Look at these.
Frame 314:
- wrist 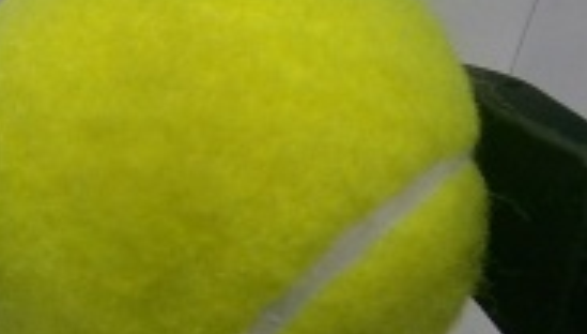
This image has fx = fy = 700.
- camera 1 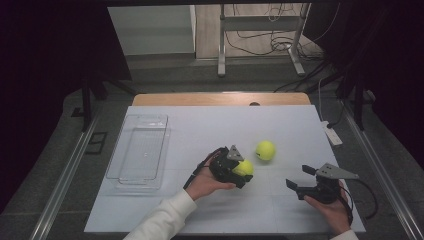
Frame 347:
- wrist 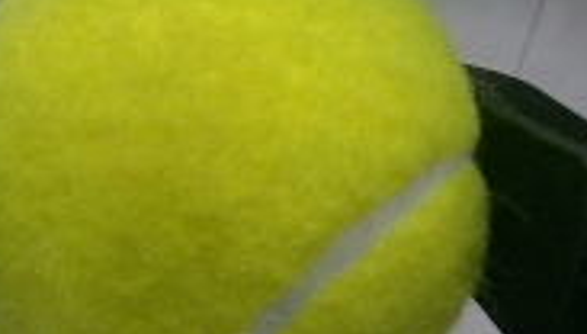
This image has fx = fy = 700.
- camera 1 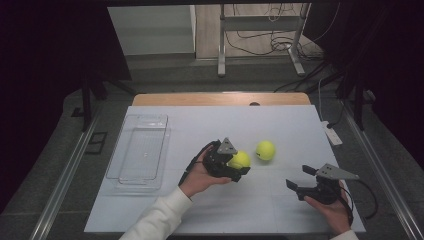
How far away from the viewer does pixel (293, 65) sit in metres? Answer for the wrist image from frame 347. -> 0.075 meters.
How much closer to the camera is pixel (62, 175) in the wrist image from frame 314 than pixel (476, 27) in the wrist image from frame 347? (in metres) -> 0.208 meters.
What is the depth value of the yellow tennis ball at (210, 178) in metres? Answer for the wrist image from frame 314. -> 0.072 meters.
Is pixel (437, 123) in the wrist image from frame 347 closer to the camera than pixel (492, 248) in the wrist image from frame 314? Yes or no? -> Yes.
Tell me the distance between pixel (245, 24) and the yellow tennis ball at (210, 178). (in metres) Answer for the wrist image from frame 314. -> 0.017 meters.
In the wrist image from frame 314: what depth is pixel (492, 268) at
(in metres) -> 0.104 meters.
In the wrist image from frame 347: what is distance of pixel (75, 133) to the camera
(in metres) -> 0.072 meters.
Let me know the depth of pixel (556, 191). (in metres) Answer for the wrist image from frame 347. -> 0.091 meters.
